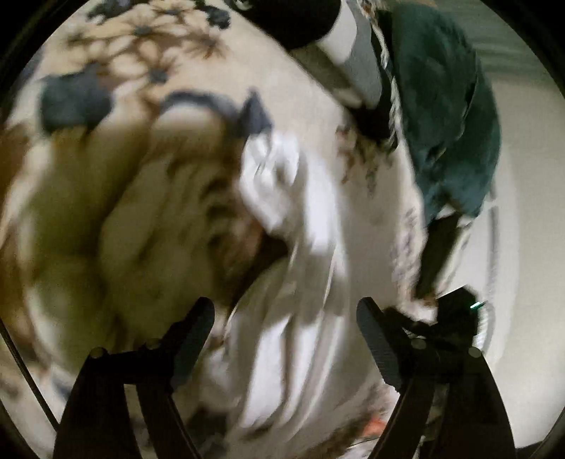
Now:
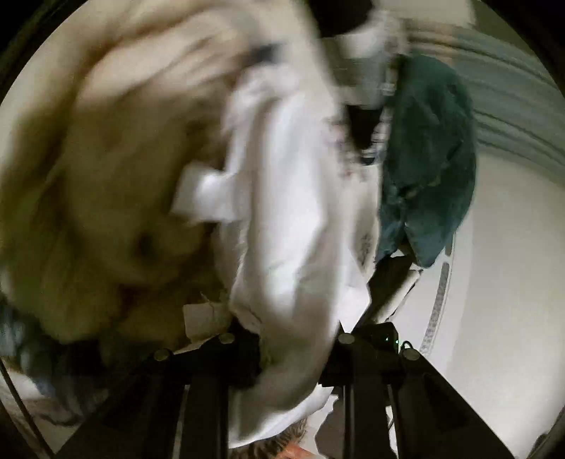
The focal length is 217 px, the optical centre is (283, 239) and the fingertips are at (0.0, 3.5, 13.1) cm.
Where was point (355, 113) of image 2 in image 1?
[360, 115]
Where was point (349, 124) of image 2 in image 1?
[355, 122]
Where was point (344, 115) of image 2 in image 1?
[349, 119]
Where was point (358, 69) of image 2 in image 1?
[348, 72]
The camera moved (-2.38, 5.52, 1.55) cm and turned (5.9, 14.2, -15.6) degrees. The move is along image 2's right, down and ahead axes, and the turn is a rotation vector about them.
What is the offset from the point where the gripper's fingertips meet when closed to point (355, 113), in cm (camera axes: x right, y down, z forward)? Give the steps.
Match in image 1: (360, 115)
Lens distortion: too large to triangulate
Depth by eye ≈ 23.8 cm
Right of the camera ≈ 9.3 cm
Down from the camera ≈ -16.5 cm
From the fingertips = (right, down, depth) − fingertips = (9.3, -16.5, 23.8) − (0.0, 3.5, 13.1) = (9.3, -20.0, 10.7) cm
Between the fingers? no
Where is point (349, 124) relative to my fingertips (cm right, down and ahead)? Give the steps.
Match in image 1: (355, 122)
Lens distortion: too large to triangulate
Depth by eye ≈ 25.4 cm
Right of the camera ≈ 8.8 cm
Down from the camera ≈ -15.6 cm
From the fingertips = (right, down, depth) − fingertips = (8.8, -15.6, 25.4) − (0.0, 3.5, 13.1) = (8.8, -19.1, 12.3) cm
Between the fingers? no
